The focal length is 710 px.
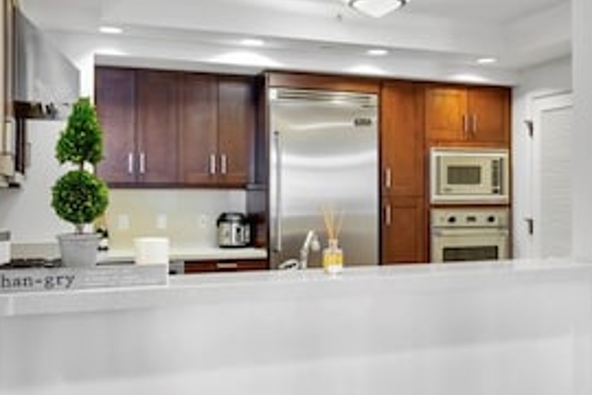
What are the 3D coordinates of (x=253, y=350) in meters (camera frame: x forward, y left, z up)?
(2.36, 0.14, -0.50)

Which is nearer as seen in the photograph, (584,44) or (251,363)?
(251,363)

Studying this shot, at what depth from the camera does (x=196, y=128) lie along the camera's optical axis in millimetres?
5112

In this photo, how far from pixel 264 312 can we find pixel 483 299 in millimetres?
857

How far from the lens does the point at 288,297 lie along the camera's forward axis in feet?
7.66

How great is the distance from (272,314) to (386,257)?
3.08 m

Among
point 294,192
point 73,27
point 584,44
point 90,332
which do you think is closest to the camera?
point 90,332

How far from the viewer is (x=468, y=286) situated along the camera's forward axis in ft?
8.44

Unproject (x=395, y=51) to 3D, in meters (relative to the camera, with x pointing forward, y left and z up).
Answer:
(4.97, -0.71, 1.03)

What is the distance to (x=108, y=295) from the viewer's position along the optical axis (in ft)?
6.91

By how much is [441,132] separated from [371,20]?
1209mm

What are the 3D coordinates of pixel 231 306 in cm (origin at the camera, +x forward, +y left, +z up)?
(232, 21, -35)

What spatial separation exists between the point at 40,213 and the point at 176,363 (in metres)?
2.45

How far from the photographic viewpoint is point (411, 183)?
5405 millimetres

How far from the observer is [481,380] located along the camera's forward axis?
8.72ft

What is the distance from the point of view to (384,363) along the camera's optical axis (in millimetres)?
2522

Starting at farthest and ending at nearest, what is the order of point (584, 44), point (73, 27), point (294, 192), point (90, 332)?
point (294, 192) → point (73, 27) → point (584, 44) → point (90, 332)

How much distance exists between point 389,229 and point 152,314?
3.31 m

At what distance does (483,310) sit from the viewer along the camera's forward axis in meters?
2.65

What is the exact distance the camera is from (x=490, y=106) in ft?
18.6

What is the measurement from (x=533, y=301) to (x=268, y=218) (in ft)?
8.27

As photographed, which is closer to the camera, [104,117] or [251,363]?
[251,363]

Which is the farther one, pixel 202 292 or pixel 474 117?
pixel 474 117
